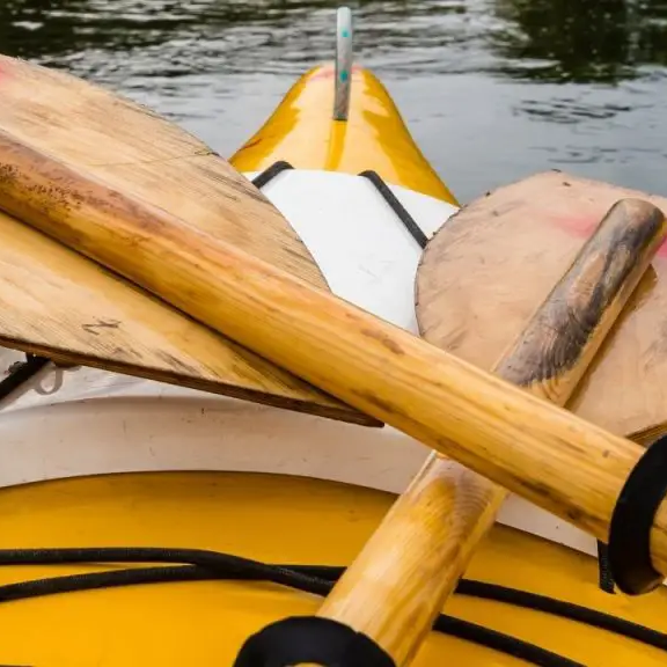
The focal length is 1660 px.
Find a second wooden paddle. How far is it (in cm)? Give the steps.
Pixel: (463, 495)
Endpoints: (367, 633), (652, 206)
Apparent size = sqrt((652 - 367)^2 + (633 - 206)^2) = 513 px
Physical size ≈ 27.6 cm
Distance = focal length * physical size / apparent size = 1660 * 27.6 / 513 = 89.3 cm
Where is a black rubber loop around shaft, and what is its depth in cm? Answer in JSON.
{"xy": [646, 507], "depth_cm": 80.6}
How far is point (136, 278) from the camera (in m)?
0.97
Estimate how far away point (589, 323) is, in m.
1.01
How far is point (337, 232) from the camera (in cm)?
122.1
